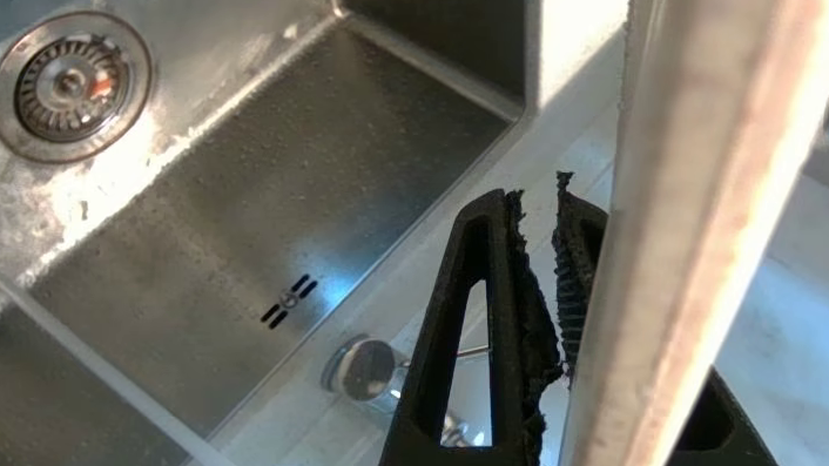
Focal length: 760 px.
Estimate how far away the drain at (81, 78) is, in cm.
51.1
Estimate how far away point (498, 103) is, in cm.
65.4
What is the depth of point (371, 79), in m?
0.666
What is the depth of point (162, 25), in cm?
55.4
